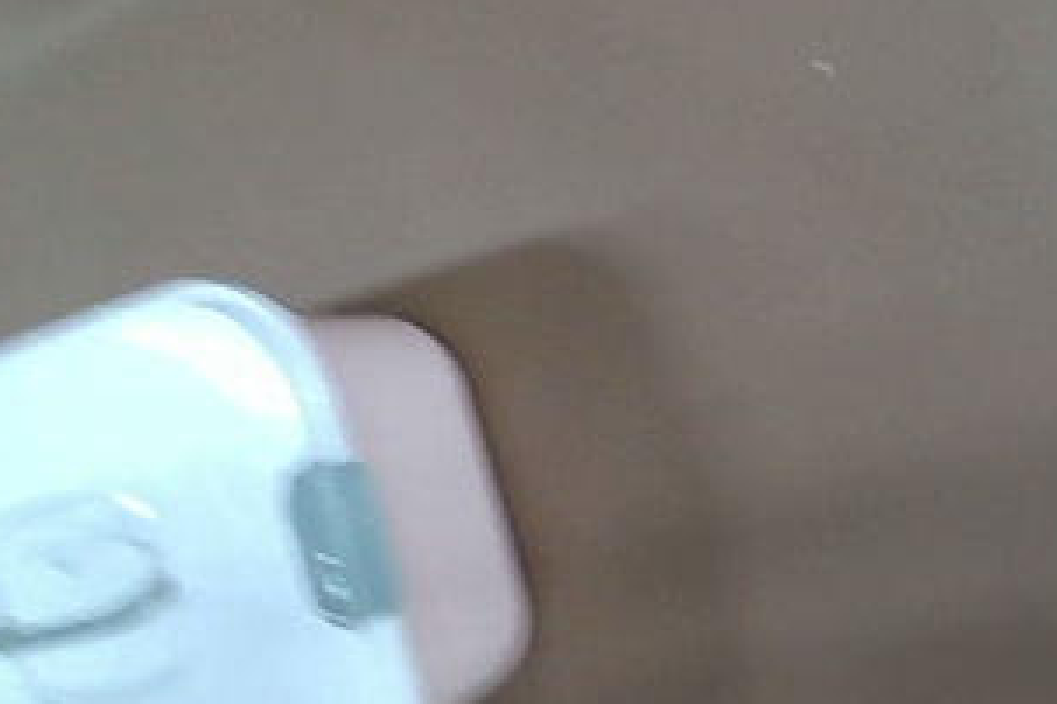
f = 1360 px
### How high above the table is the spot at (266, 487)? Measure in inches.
approximately 6.0 inches

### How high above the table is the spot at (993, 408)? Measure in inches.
approximately 0.0 inches

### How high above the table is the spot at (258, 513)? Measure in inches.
approximately 6.0 inches

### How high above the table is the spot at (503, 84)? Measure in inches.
approximately 0.0 inches

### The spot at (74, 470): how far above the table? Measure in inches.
approximately 6.0 inches

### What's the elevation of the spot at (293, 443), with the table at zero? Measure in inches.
approximately 6.0 inches

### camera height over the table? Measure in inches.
approximately 22.3 inches

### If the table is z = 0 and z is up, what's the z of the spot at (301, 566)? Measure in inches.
approximately 6.0 inches

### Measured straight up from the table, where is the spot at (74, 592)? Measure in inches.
approximately 6.0 inches

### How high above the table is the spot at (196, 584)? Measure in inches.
approximately 6.0 inches

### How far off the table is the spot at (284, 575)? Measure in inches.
approximately 6.0 inches

